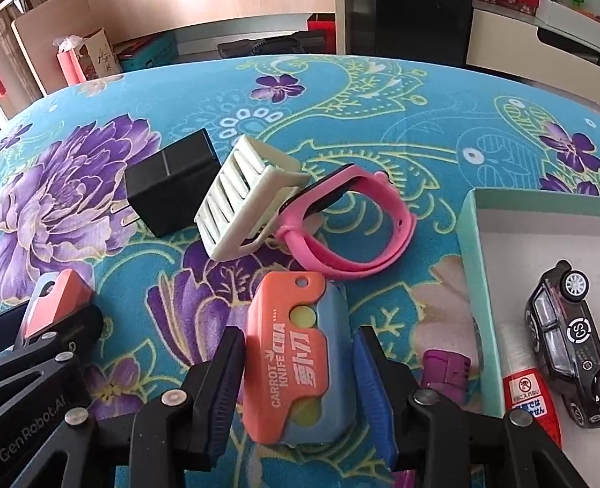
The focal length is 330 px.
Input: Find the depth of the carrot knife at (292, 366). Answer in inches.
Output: 4.2 in
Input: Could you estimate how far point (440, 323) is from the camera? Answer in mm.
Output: 132 mm
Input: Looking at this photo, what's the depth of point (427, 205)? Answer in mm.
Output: 171 mm
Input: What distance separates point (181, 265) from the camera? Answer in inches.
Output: 6.4 in
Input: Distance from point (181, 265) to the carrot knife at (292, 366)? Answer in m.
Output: 0.086 m
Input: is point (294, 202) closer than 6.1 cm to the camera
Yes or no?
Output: no
